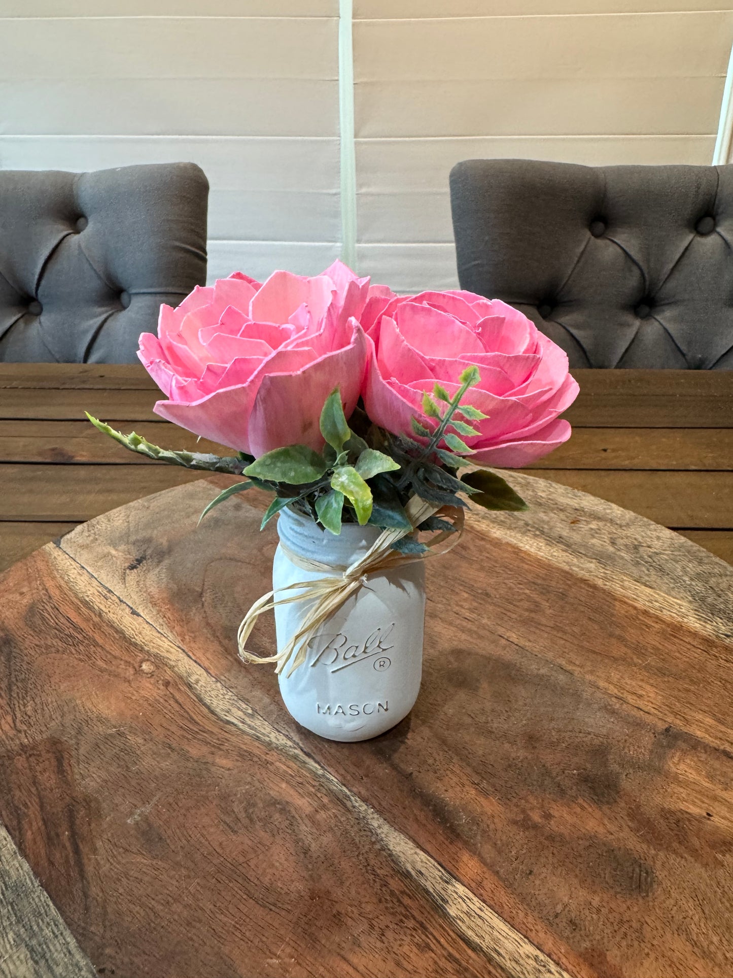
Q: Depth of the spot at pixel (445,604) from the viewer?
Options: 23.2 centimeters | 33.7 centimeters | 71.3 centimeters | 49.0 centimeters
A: 71.3 centimeters
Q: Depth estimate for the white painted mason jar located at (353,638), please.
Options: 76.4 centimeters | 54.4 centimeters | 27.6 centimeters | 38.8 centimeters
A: 54.4 centimeters
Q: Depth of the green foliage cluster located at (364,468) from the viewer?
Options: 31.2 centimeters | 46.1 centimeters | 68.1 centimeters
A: 46.1 centimeters
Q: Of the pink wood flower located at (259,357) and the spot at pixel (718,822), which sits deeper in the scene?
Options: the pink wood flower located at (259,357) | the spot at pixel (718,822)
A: the spot at pixel (718,822)
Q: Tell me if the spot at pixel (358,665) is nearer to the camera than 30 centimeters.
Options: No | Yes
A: No
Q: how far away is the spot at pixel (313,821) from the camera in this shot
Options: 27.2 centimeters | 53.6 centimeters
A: 53.6 centimeters
